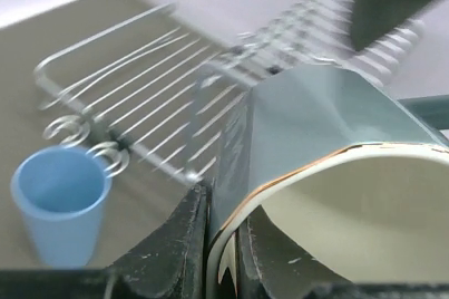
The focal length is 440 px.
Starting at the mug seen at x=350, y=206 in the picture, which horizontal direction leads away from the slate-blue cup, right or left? right
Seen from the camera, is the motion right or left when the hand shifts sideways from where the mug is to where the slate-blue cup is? left
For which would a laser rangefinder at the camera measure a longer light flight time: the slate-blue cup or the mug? the slate-blue cup
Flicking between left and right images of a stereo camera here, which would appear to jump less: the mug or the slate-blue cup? the slate-blue cup
